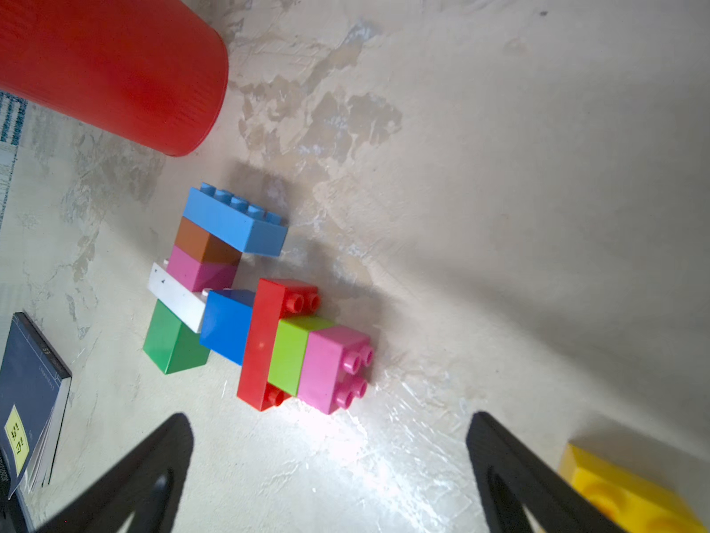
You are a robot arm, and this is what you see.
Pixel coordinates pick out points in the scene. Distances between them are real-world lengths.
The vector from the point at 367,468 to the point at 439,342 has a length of 8 centimeters.
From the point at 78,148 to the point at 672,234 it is 53 centimeters.
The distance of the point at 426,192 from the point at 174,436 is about 14 centimeters.
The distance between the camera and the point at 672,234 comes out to 12 centimeters.
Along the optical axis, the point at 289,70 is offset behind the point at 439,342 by 5 centimeters.
